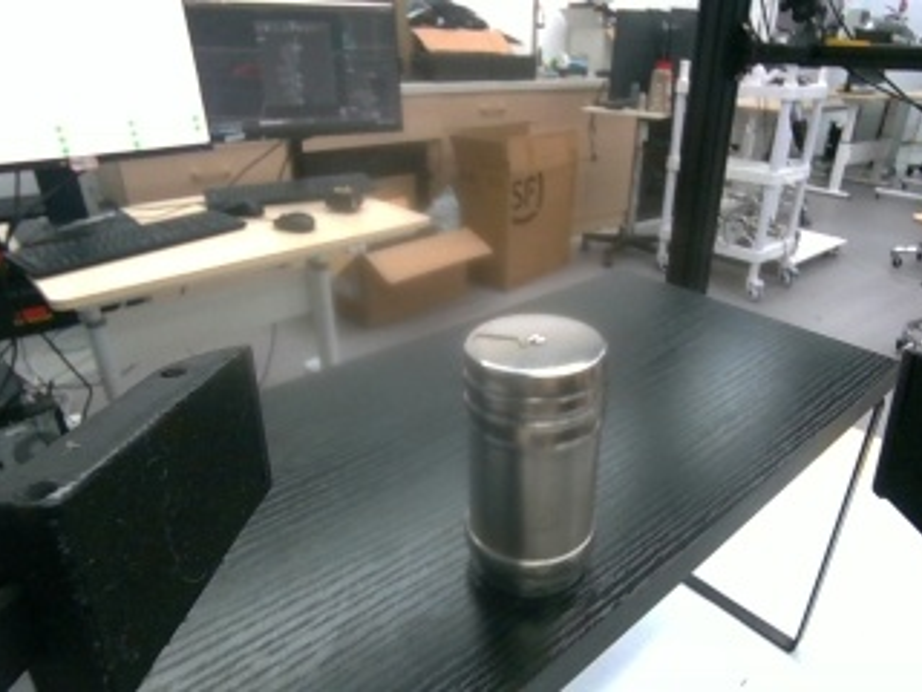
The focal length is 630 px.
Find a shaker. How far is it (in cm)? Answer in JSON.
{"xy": [534, 445], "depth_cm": 16.8}
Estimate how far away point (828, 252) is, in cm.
332.0
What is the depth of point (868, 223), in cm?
386.3
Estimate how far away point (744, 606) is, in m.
0.455
